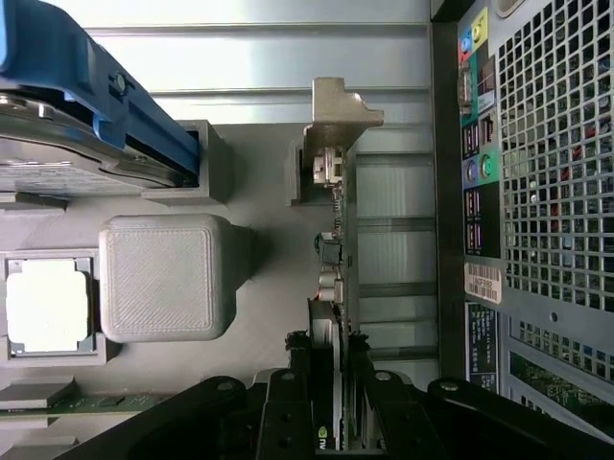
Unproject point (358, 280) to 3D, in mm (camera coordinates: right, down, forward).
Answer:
(32, 28, 231)

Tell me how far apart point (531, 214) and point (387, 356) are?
0.397 ft

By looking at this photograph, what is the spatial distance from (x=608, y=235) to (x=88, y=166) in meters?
0.17

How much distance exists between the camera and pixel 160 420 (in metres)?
0.08

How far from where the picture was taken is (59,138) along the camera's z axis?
0.09m

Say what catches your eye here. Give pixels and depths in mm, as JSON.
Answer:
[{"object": "thin card", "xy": [335, 249], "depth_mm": 154}, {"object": "grey block", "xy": [167, 278], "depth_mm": 82}]

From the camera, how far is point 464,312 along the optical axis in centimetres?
21.6

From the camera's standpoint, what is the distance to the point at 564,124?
5.39 inches

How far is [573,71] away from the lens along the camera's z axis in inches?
5.11

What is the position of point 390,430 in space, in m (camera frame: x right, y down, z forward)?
(0.018, 0.041, 0.078)

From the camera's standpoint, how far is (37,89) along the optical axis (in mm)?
75

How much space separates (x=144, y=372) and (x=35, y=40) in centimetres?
19.9

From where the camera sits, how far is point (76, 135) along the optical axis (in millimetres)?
96

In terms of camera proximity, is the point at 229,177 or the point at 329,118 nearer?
the point at 329,118

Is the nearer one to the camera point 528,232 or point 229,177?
point 528,232

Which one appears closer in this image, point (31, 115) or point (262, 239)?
point (31, 115)

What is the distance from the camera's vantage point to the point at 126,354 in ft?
0.73

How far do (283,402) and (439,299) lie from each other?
15.1 centimetres
